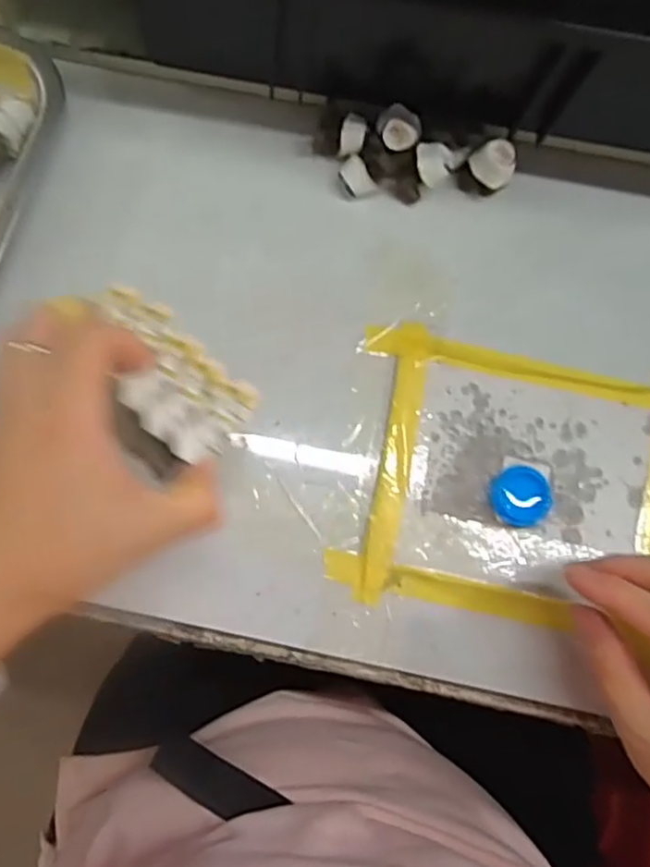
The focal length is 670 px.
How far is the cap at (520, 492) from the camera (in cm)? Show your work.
Edge pixels: (488, 496), (552, 496)
True size ~ 3.2 cm
Size in pixels = 552 - 488 = 64 px
Depth = focal length * true size / size in pixels = 670 * 3.2 / 64 = 33.5 cm
